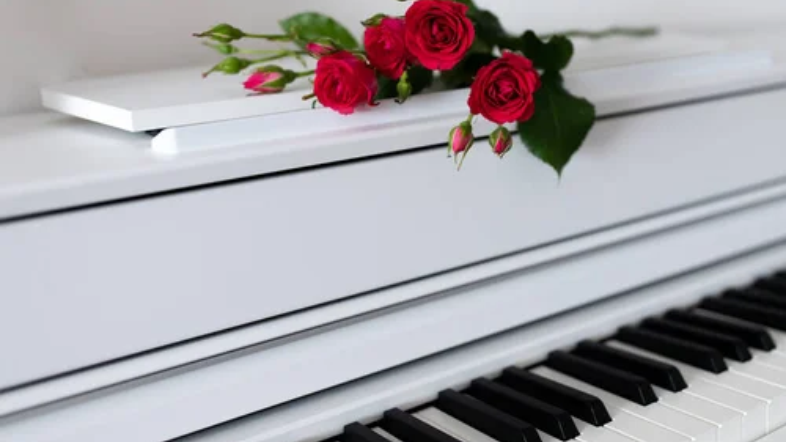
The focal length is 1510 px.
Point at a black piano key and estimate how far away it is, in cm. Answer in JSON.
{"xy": [557, 395], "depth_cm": 99.9}
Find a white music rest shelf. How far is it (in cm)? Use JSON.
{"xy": [288, 115], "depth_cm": 95.3}
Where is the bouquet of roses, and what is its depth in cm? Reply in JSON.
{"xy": [425, 57], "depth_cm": 96.5}
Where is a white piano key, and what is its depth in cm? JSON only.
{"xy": [750, 389], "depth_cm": 101.1}
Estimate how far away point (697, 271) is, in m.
1.212
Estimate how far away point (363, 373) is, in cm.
98.2
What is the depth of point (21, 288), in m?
0.840
